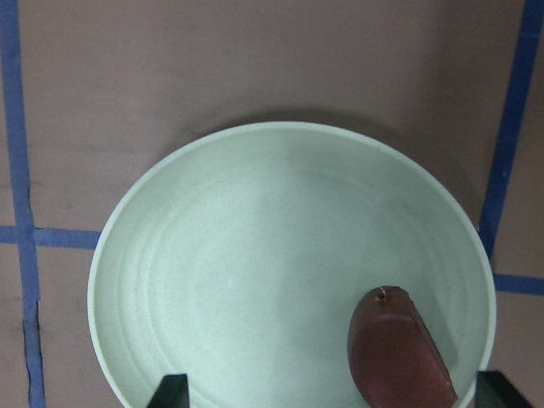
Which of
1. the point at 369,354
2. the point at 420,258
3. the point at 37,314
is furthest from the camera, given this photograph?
the point at 37,314

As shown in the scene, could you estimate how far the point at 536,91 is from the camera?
213 mm

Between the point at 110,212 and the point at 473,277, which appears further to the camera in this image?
the point at 110,212

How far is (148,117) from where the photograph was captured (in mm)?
233

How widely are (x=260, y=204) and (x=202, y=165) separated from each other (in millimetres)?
35

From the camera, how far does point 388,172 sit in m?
0.211

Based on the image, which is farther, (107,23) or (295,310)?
(295,310)

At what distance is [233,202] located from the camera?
235 millimetres

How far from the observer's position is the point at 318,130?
0.652 feet

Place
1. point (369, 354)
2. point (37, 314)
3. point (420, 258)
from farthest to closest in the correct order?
point (37, 314) → point (420, 258) → point (369, 354)

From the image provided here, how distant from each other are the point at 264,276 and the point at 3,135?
0.492 ft

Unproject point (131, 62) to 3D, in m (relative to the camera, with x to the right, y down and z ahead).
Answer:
(-0.067, -0.067, 0.227)

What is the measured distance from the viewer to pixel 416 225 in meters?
0.226

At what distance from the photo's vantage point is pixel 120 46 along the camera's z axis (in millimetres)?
225

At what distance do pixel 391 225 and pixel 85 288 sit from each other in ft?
0.552

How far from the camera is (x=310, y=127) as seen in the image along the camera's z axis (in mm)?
199

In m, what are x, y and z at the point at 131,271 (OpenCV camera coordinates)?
(-0.072, 0.035, 0.242)

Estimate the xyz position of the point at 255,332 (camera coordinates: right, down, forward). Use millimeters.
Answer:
(-9, 70, 255)

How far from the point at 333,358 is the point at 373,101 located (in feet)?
0.454

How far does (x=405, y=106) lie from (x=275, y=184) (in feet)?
0.238

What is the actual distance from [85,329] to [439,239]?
0.199 m

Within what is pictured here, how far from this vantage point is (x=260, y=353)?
0.847 feet
